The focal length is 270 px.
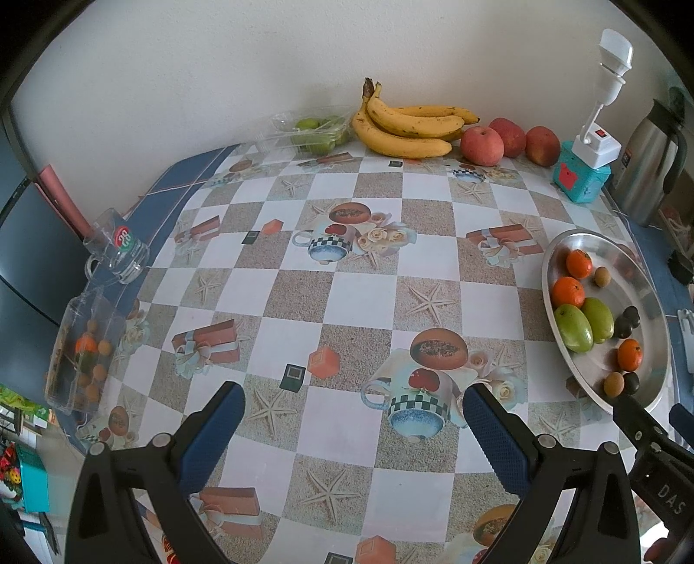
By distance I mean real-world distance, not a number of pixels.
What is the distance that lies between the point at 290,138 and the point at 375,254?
0.922ft

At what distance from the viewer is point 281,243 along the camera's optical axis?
312mm

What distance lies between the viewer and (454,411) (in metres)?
0.195

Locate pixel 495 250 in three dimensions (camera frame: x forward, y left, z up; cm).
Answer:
(26.6, -16.3, 6.2)

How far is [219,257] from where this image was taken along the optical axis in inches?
12.49

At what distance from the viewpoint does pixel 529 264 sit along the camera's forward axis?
252 millimetres

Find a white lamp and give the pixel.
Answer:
(597, 149)

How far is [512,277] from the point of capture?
24.8 cm

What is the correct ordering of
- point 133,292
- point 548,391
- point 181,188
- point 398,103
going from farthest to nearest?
1. point 181,188
2. point 398,103
3. point 133,292
4. point 548,391

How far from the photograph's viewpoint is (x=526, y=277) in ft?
0.805

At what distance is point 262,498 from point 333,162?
0.451m

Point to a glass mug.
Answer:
[117,247]

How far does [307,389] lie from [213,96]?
636mm

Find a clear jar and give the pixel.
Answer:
(85, 347)

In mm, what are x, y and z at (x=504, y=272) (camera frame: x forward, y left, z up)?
(252, -164, 35)

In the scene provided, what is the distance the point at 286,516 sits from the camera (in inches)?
6.50

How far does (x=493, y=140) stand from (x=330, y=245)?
299 mm

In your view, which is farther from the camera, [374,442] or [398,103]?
[398,103]

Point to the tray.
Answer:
(642, 278)

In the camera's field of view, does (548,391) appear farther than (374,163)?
No

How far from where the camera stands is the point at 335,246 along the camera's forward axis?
297 mm
